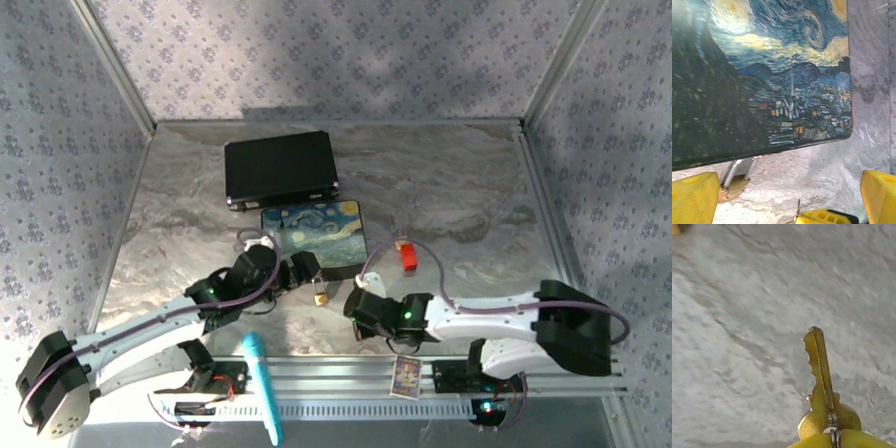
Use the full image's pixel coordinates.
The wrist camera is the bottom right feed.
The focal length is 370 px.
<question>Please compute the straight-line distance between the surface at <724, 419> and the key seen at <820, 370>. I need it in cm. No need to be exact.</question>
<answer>That's roughly 4 cm.</answer>
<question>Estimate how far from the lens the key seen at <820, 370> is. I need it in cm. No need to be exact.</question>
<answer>12 cm or so.</answer>
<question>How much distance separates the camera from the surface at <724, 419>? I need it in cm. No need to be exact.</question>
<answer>Depth: 13 cm.</answer>
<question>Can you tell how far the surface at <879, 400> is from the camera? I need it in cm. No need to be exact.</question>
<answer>The depth is 11 cm.</answer>
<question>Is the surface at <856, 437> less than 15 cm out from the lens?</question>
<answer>yes</answer>
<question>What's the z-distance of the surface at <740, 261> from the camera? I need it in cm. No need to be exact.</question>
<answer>Close to 13 cm.</answer>
